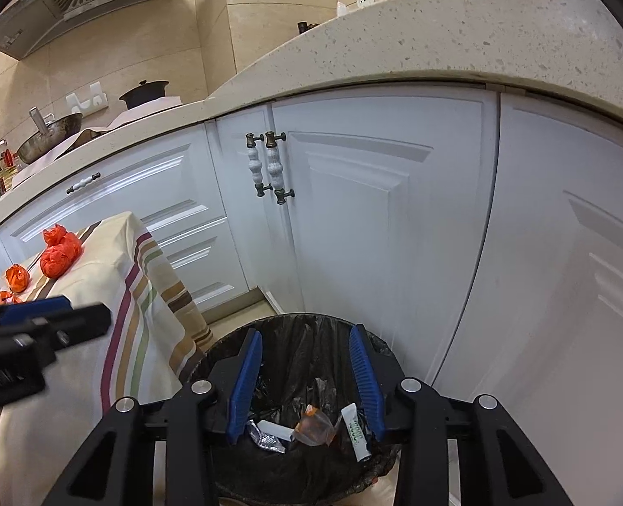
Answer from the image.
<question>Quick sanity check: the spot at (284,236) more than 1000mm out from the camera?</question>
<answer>no</answer>
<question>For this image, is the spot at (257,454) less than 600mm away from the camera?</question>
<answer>yes</answer>
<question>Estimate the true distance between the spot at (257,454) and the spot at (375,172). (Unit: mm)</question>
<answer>Estimated: 381mm.</answer>
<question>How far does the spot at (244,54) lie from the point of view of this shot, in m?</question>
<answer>Approximately 0.669m.</answer>
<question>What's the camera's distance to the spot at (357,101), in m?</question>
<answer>Looks like 0.220m.</answer>
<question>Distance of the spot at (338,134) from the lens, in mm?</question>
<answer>The depth is 268mm.</answer>
